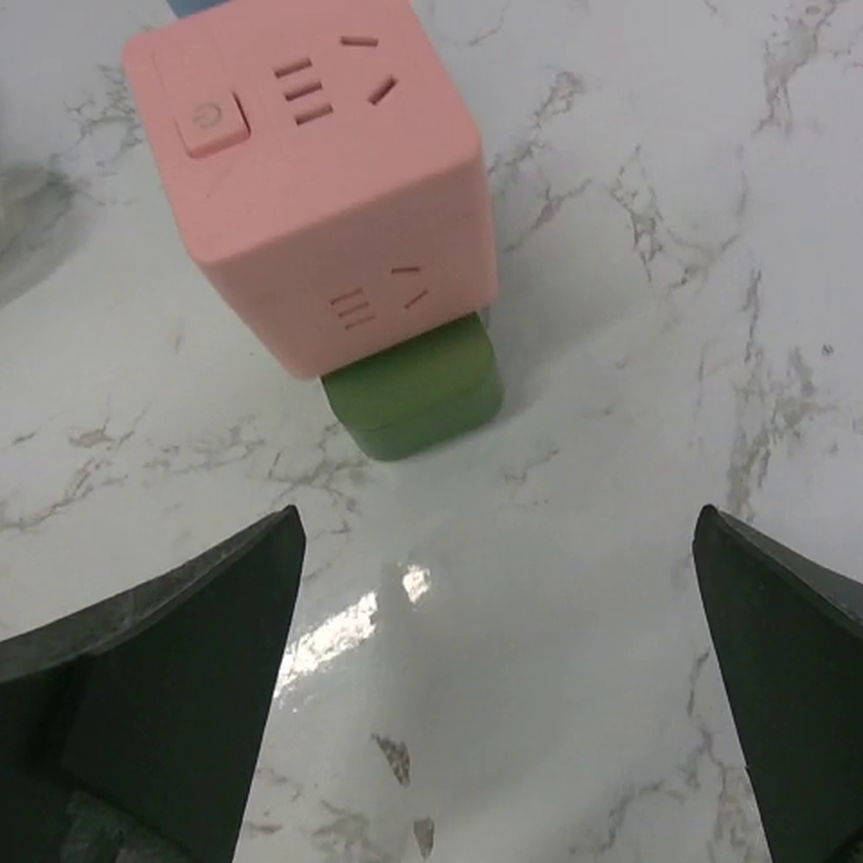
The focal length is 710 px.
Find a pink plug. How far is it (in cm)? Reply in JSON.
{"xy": [315, 139], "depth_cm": 13.4}
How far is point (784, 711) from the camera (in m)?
0.103
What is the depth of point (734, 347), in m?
0.214
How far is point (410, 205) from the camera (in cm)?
13.7
